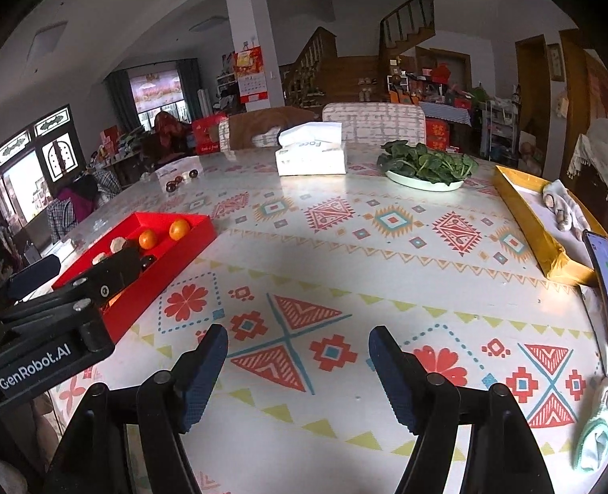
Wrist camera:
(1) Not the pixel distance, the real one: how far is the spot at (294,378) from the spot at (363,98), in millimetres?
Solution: 3600
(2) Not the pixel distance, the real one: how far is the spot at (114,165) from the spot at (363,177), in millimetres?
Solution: 4411
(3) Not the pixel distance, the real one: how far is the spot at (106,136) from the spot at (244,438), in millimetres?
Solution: 4734
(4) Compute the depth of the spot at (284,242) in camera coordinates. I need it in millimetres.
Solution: 301
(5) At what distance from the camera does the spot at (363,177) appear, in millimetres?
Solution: 452
